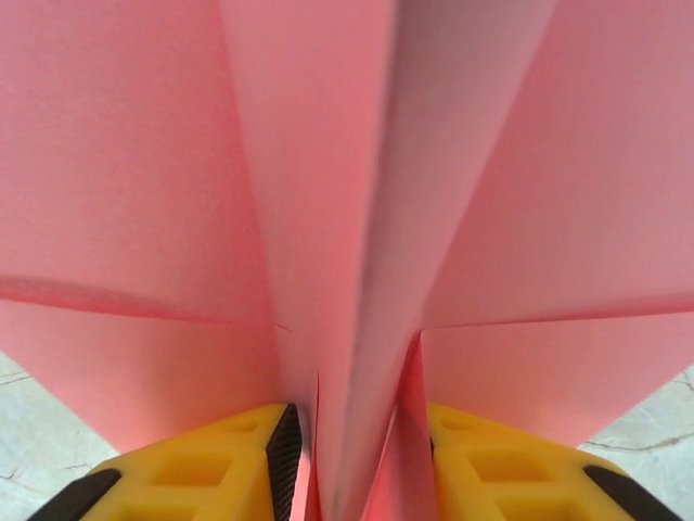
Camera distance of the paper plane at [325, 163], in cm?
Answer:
7.3 cm
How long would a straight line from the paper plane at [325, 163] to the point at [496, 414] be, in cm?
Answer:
6.3 cm
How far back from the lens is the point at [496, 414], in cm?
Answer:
9.1 cm
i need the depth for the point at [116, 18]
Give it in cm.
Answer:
6.6 cm
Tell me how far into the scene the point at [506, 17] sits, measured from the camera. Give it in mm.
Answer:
66 mm
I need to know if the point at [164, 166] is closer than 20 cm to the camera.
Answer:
yes
